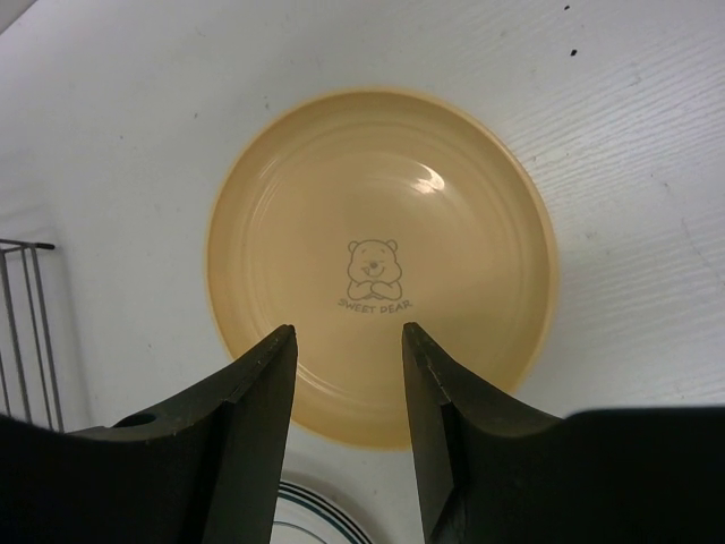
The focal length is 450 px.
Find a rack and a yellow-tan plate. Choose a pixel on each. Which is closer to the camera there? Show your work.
Rack: at (28, 316), depth: about 40.4 cm
Yellow-tan plate: at (376, 212), depth: about 26.6 cm
Compare the depths: 26.6 < 40.4
Closer: yellow-tan plate
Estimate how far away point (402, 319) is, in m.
0.27
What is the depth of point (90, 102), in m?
0.36
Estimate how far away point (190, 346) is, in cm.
34.3
